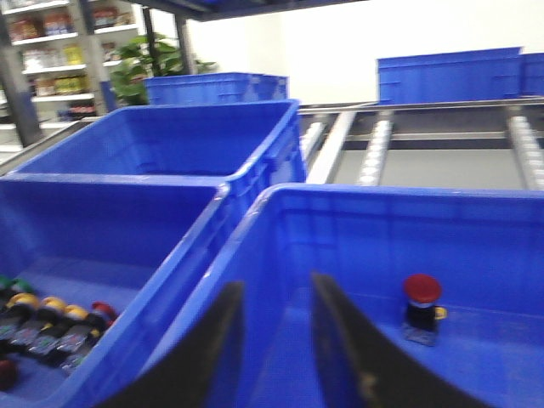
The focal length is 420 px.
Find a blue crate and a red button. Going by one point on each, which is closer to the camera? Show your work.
Blue crate: pixel (471, 76), depth ≈ 136.5 cm
Red button: pixel (422, 288), depth ≈ 44.7 cm
Comparison: 44.7 < 136.5
Answer: red button
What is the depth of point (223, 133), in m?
0.885
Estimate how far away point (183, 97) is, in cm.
175.5
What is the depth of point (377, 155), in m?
0.923
